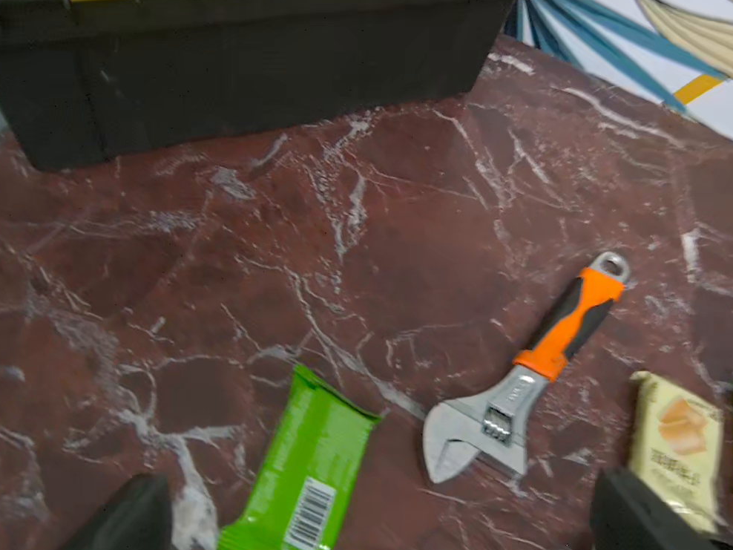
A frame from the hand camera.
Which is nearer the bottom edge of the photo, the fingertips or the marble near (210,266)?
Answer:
the fingertips
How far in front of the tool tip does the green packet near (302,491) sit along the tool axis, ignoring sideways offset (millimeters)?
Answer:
90 millimeters
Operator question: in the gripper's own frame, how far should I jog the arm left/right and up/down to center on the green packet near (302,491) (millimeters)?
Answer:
36 millimeters left / 128 millimeters down
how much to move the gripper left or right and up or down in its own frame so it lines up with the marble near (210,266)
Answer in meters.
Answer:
0.10 meters left / 0.08 meters down
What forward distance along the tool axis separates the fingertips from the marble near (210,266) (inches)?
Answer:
7 inches
